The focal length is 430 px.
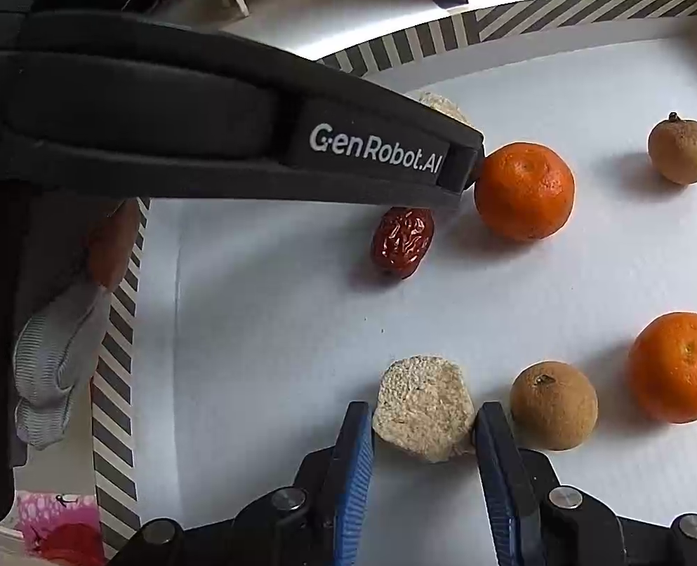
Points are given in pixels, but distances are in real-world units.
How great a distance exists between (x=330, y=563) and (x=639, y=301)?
120mm

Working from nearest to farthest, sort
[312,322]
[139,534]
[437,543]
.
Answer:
[139,534], [437,543], [312,322]

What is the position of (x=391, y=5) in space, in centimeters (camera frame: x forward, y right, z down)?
(169.9, 14.6, -128.2)

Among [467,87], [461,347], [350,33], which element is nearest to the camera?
[461,347]

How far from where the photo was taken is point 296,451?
14.0cm

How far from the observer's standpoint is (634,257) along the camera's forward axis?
0.408 feet

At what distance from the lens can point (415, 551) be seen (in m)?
0.111

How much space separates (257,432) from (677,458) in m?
0.141

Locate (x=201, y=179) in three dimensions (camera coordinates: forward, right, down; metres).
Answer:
(0.047, -0.017, -0.012)

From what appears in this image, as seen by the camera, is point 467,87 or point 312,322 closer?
point 312,322

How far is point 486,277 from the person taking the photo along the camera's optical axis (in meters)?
0.142

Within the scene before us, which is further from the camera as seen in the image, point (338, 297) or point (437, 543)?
point (338, 297)

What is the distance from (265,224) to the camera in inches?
7.52

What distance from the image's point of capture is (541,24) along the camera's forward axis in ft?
0.543

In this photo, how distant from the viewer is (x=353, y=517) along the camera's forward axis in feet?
0.265

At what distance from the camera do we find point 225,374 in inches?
6.49

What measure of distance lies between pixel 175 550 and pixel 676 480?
13.1cm

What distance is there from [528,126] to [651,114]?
0.059 metres

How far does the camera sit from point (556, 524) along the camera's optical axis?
6.4 cm

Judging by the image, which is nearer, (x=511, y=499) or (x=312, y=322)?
(x=511, y=499)

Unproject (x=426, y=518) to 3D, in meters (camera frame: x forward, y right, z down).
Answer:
(0.114, 0.021, 0.071)

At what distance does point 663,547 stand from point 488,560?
0.196ft

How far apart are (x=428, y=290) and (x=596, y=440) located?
7.5cm
